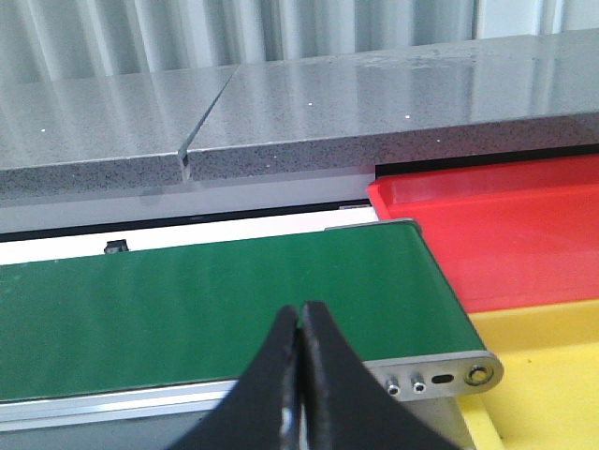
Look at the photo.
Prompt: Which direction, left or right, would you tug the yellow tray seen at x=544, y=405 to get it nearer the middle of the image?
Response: left

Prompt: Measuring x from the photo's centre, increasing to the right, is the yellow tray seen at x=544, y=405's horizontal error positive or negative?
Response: positive

